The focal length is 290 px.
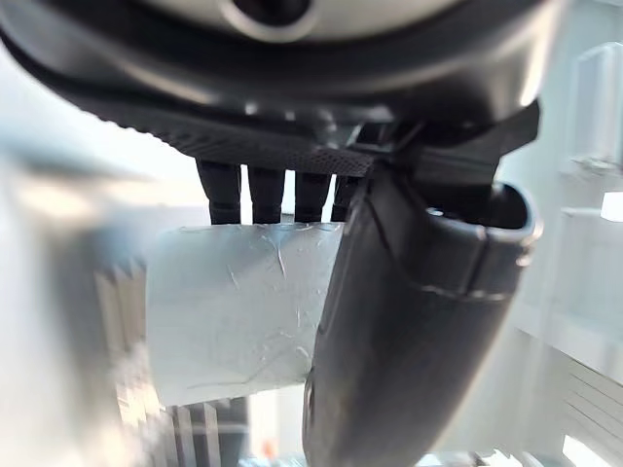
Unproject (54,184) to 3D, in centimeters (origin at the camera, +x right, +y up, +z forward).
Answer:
(-10.3, 2.3, 11.1)

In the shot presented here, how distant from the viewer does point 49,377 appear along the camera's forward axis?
0.347ft

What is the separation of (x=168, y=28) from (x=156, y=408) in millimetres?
209

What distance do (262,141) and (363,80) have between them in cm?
3.0

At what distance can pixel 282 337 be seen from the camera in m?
0.10

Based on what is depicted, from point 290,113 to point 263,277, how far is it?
0.06 meters

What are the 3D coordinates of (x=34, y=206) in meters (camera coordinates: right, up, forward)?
(-0.102, 0.013, 0.103)

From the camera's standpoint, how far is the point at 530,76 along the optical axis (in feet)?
0.15

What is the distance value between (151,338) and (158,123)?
68 millimetres

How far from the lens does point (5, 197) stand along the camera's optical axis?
92 millimetres

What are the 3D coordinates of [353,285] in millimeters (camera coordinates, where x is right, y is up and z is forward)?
(6, -9, 63)

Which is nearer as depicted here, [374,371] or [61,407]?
[374,371]

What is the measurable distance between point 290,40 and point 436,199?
0.122 ft

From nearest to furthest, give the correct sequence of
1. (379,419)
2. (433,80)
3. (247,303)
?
(433,80), (379,419), (247,303)

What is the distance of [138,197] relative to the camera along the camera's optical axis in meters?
0.17

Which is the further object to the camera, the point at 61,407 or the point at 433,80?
the point at 61,407

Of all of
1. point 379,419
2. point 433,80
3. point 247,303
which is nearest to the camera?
point 433,80

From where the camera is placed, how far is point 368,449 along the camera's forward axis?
7.0cm

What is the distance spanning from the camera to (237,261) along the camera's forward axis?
0.338 ft

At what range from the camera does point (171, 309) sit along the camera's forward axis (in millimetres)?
96

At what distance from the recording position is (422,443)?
0.224ft

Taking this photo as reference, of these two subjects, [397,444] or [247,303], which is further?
[247,303]

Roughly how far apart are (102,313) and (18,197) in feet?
0.20
